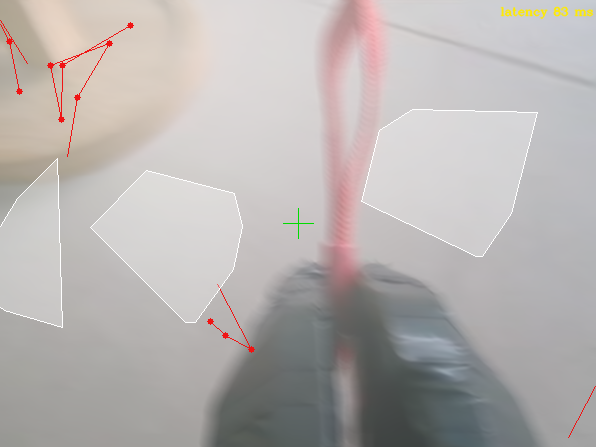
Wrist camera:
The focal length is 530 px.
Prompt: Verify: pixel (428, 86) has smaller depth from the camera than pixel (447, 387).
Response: No.

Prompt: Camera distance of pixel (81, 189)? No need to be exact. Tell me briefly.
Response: The depth of pixel (81, 189) is 0.20 metres.

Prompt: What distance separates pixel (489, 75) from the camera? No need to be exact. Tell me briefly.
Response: From where the picture was taken, pixel (489, 75) is about 0.23 metres away.

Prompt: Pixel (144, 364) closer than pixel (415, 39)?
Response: Yes.

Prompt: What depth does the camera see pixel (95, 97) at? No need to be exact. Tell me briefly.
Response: In camera coordinates, pixel (95, 97) has a depth of 0.22 metres.

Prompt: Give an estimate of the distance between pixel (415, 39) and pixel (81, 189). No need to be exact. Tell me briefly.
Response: In the real scene, pixel (415, 39) and pixel (81, 189) are separated by 0.16 metres, point to point.

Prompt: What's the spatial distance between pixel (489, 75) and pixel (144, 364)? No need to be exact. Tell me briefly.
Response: As the crow flies, pixel (489, 75) to pixel (144, 364) is 0.18 metres.

